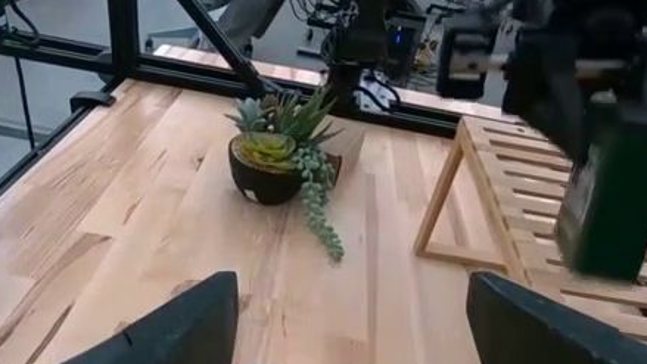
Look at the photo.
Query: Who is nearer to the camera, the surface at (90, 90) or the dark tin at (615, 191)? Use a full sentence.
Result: Between the surface at (90, 90) and the dark tin at (615, 191), the one more in the foreground is the dark tin at (615, 191).
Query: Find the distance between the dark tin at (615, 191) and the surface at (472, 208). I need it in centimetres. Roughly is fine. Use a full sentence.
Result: Taking depth into account, the dark tin at (615, 191) and the surface at (472, 208) are 41 cm apart.
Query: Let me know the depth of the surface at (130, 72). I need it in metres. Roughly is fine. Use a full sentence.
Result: Relative to the camera, the surface at (130, 72) sits at a depth of 0.78 m.
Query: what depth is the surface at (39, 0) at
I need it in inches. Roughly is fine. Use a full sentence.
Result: The surface at (39, 0) lies at roughly 116 in from the camera.
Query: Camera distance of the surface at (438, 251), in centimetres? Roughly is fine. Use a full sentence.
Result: Looking through the camera, the surface at (438, 251) is about 54 cm away.
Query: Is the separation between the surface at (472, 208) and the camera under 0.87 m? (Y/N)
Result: Y
